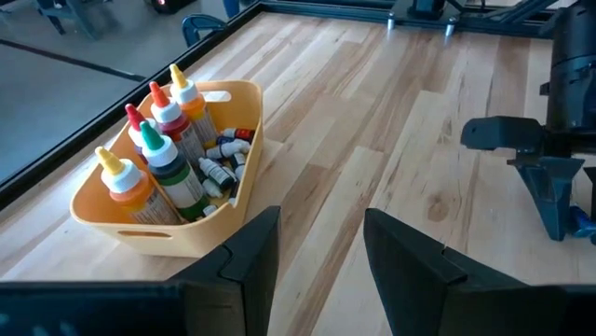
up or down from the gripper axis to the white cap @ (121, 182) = down
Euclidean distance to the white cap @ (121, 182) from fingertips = 214 millimetres
